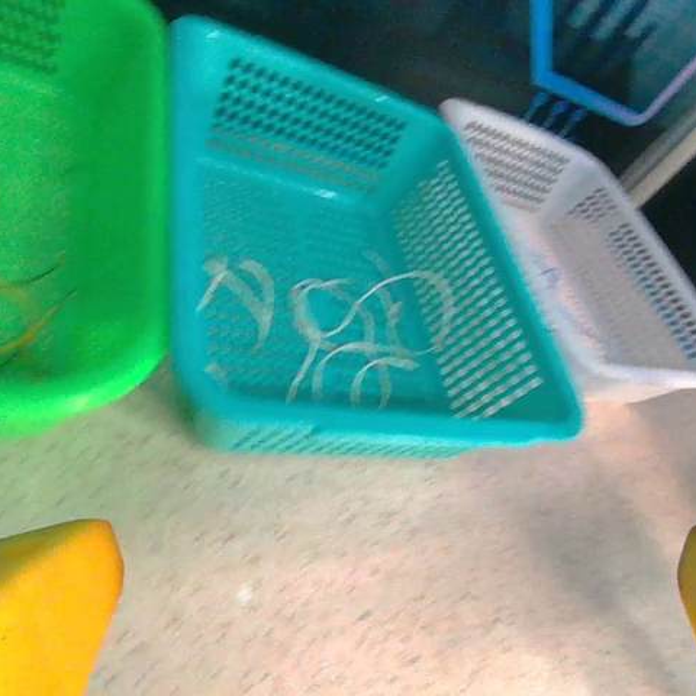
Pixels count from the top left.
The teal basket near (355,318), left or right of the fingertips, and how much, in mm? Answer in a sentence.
For the fingers to line up with the teal basket near (355,318), the hand should shift 36 millimetres left.
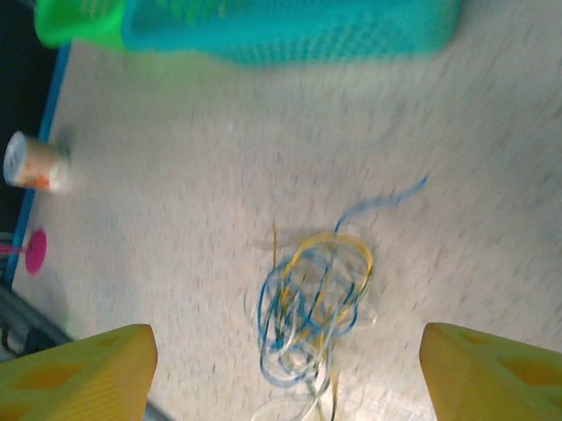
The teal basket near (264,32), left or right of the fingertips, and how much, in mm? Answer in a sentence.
For the fingers to line up with the teal basket near (264,32), the hand should shift 11 millimetres left.
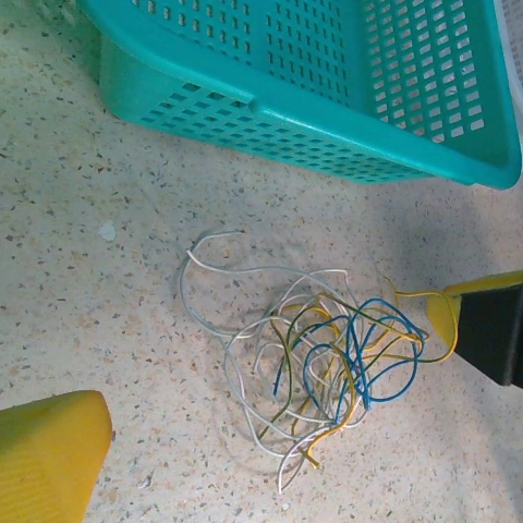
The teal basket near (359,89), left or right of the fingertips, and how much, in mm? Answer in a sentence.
For the fingers to line up with the teal basket near (359,89), the hand should shift 31 millimetres right.
